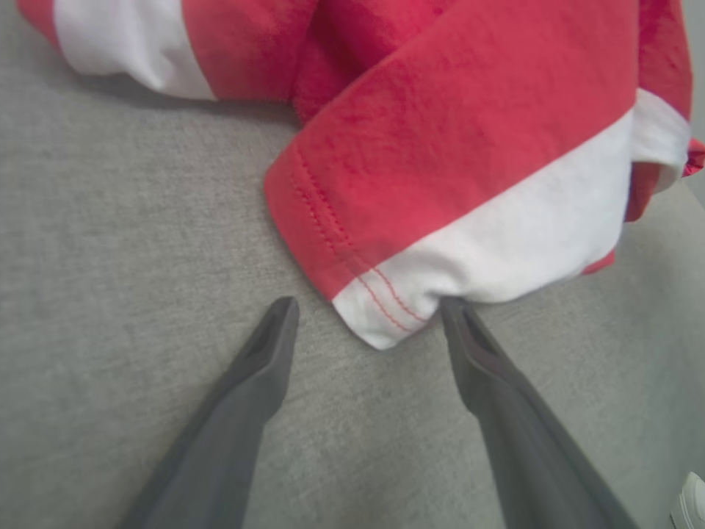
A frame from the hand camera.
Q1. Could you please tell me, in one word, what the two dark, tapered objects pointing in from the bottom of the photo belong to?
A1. Gripper

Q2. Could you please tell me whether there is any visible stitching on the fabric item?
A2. Yes, there is.

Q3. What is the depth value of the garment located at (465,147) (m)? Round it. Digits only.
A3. 0.09

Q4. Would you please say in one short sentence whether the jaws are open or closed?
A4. The jaws are open.

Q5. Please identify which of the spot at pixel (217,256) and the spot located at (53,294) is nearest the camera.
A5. spot located at (53,294)

